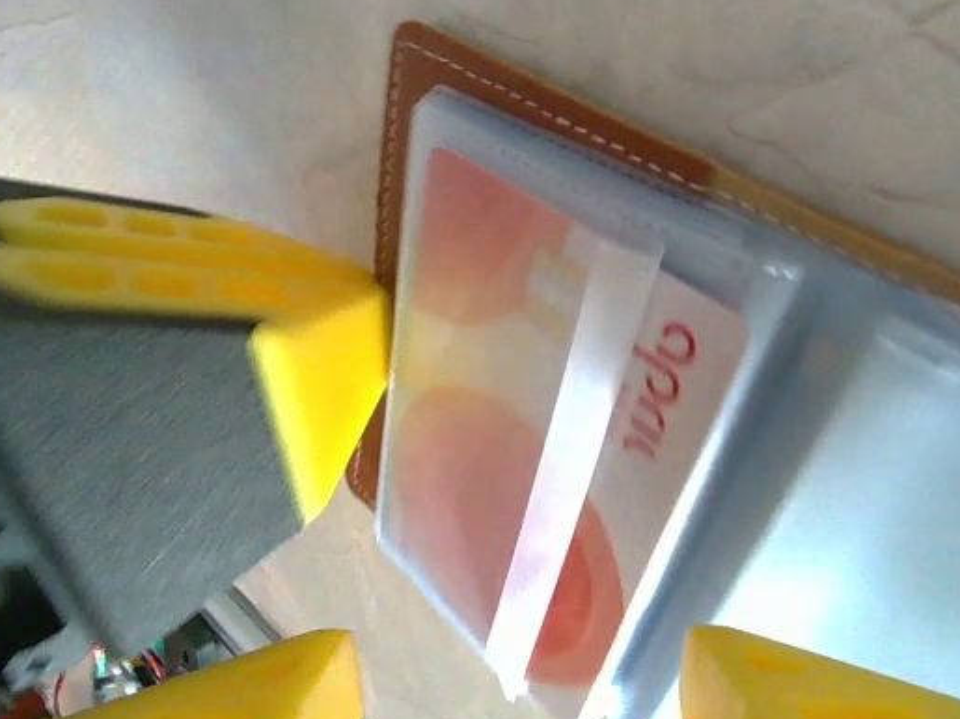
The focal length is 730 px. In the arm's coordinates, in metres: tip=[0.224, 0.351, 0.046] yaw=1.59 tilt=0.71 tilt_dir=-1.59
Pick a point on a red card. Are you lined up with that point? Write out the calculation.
Red card: at (515, 462)
Spot straight below the gripper: (605, 587)
Gap right in the image ~ -0.018 m
Gap up in the image ~ 0.014 m
Image right, in the arm's axes = (cos(yaw), sin(yaw)) = (cos(1.59), sin(1.59)) = (-0.019, 1.000)
Image up, in the arm's axes = (-sin(yaw), cos(yaw)) = (-1.000, -0.019)
Move = gap right * image right + gap up * image up = -0.018 * (-0.019, 1.000) + 0.014 * (-1.000, -0.019) = (-0.014, -0.018) m
Goal = tip + move = (0.224, 0.351) + (-0.014, -0.018) = (0.210, 0.333) m
Distance to move = sqrt((-0.014)**2 + (-0.018)**2) = 0.023 m
Lined up (within 0.02 m)? 0.023 >= 0.02, so no
